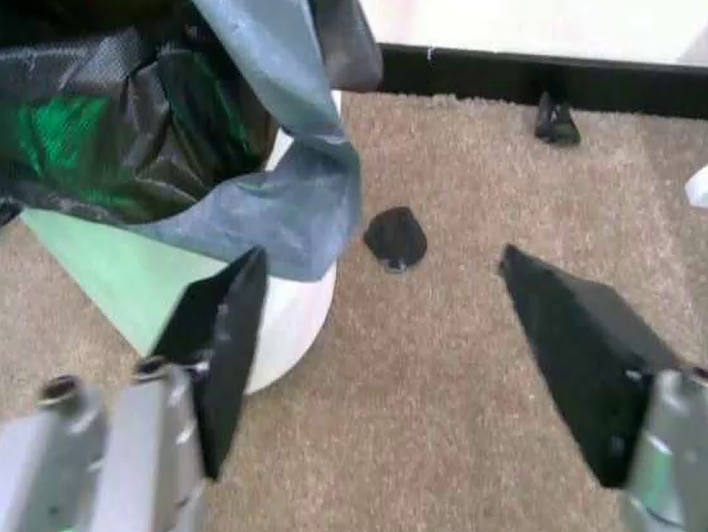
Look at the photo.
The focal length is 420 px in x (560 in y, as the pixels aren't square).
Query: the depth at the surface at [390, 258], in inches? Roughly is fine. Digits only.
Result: 17
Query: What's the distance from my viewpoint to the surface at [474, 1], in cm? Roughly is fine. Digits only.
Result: 48
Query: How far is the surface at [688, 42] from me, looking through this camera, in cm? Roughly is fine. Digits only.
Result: 48
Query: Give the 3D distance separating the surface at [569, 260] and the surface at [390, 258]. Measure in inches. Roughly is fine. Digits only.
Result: 7
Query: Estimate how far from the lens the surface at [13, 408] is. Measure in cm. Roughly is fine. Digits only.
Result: 37
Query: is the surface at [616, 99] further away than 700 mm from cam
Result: No
